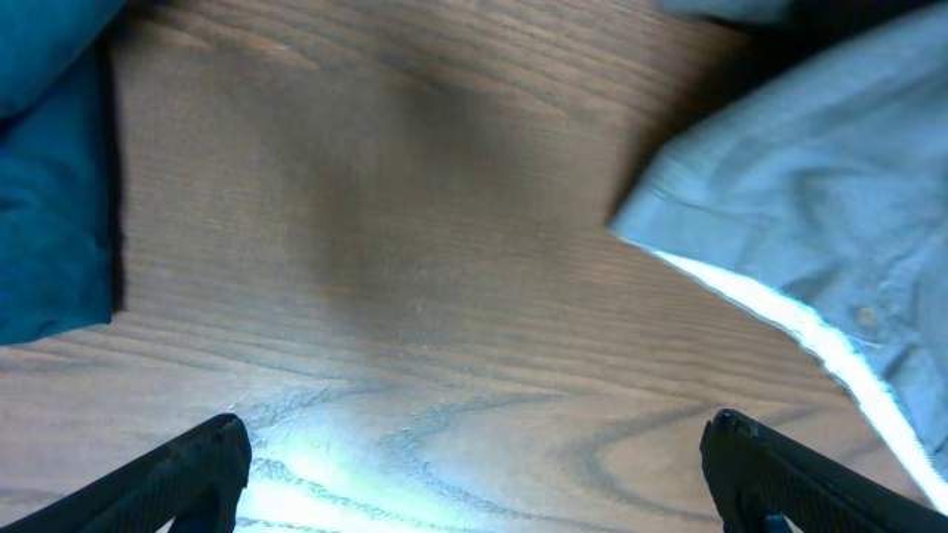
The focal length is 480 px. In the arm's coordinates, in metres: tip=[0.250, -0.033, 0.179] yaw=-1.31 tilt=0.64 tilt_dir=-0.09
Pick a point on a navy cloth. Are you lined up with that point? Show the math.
Navy cloth: pixel (54, 162)
Going straight down, the gripper lands at: (393, 368)
Error right in the picture ≈ -0.160 m
Error up in the picture ≈ 0.096 m
Picture right, in the arm's axes = (cos(yaw), sin(yaw)) = (cos(-1.31), sin(-1.31)) = (0.258, -0.966)
Picture up, in the arm's axes = (-sin(yaw), cos(yaw)) = (0.966, 0.258)
Move = error right · picture right + error up · picture up = -0.160 · (0.258, -0.966) + 0.096 · (0.966, 0.258) = (0.051, 0.179) m
Goal = tip + move = (0.250, -0.033) + (0.051, 0.179) = (0.301, 0.146) m
Length of the move = √(0.051² + 0.179²) = 0.186 m
Lined up (within 0.02 m)? 0.186 ≥ 0.02, so no
